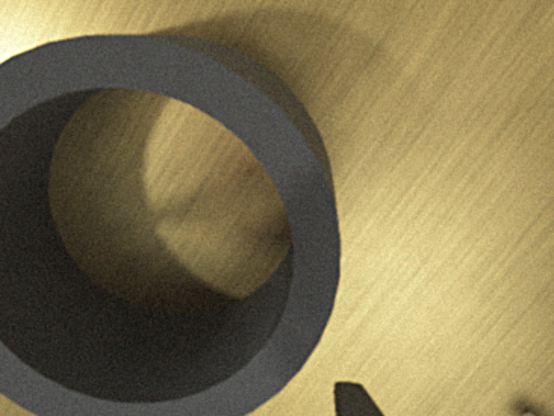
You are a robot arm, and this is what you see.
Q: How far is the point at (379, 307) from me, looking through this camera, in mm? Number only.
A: 190
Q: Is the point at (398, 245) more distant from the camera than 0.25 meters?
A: nope
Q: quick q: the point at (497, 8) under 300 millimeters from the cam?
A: yep
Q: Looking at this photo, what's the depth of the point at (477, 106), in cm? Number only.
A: 17.0
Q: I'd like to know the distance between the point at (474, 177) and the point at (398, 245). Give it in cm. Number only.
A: 3.1
